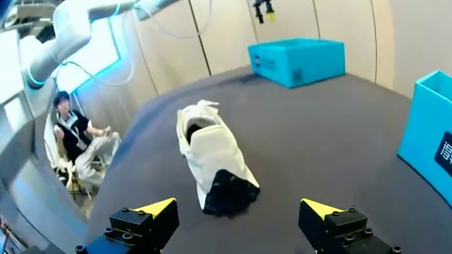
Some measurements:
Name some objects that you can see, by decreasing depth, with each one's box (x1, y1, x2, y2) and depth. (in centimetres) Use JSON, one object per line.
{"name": "blue box", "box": [248, 38, 345, 88], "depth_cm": 50.0}
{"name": "white shoe", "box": [176, 100, 260, 215], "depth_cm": 19.1}

